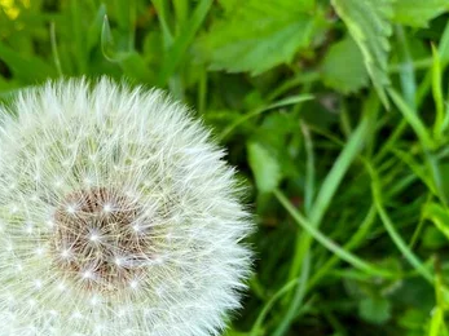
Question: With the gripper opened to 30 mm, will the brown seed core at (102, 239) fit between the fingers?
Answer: Yes.

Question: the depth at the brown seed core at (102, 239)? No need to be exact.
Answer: 157 mm.

